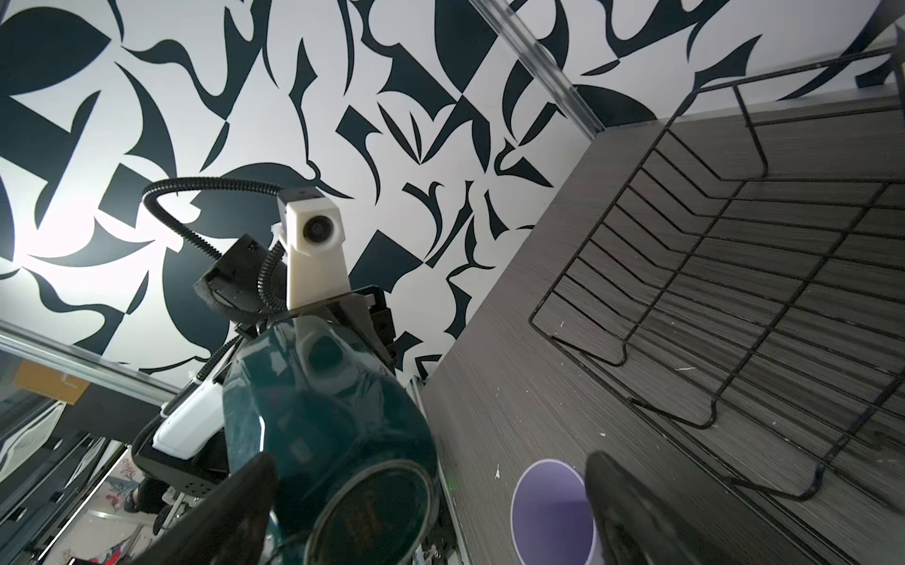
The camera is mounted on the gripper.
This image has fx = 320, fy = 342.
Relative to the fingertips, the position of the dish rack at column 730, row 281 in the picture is higher.
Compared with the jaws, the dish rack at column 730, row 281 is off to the right.
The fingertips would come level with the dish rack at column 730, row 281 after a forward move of 26.3 centimeters.
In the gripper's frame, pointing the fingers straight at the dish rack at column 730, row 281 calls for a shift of 33.2 centimeters to the right and 6.9 centimeters down.
